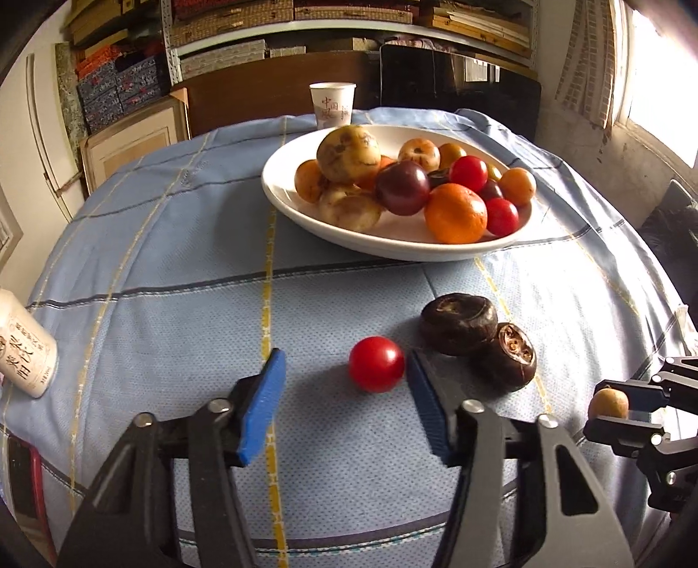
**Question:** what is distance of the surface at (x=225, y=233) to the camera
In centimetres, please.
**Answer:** 21.4 cm

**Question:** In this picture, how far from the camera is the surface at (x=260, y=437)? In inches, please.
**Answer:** 2.9 in

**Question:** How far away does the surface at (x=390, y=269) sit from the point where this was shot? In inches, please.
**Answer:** 7.3 in

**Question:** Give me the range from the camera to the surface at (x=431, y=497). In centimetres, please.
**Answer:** 9.3 cm

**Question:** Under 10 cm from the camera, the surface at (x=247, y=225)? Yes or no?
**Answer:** no

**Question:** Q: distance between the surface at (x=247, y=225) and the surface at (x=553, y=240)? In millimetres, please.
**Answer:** 303 mm

